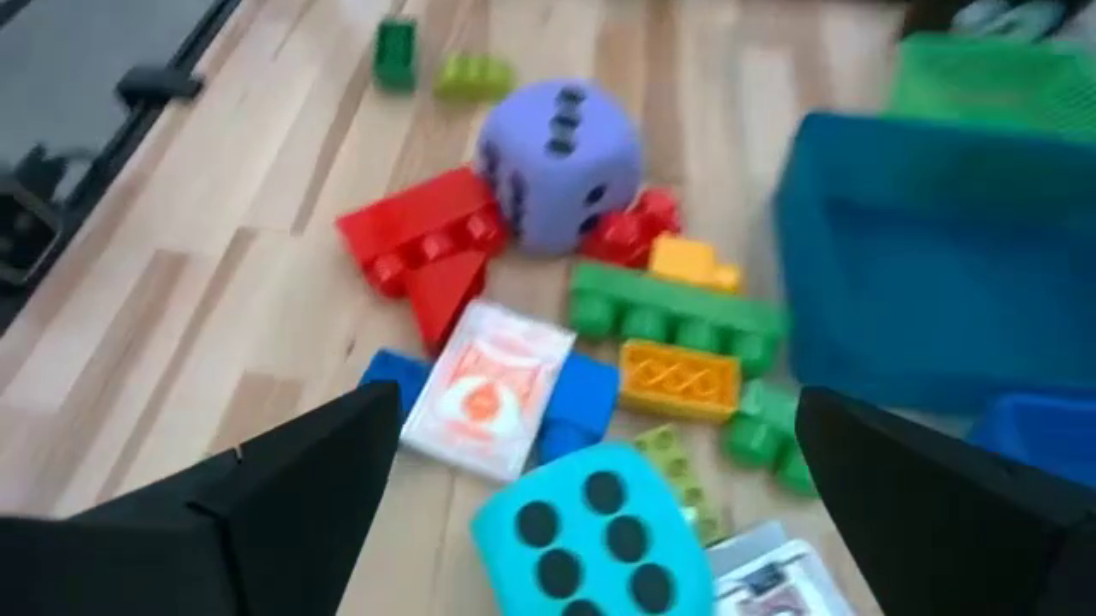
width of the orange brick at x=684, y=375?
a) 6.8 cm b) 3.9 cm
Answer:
b) 3.9 cm
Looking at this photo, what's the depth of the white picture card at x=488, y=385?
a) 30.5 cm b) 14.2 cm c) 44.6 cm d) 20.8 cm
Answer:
a) 30.5 cm
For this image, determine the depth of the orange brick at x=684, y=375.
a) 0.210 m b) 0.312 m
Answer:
b) 0.312 m
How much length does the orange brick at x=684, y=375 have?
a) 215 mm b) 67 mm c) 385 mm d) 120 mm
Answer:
b) 67 mm
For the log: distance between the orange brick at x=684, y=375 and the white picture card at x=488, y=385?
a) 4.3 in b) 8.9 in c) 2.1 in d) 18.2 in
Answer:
a) 4.3 in
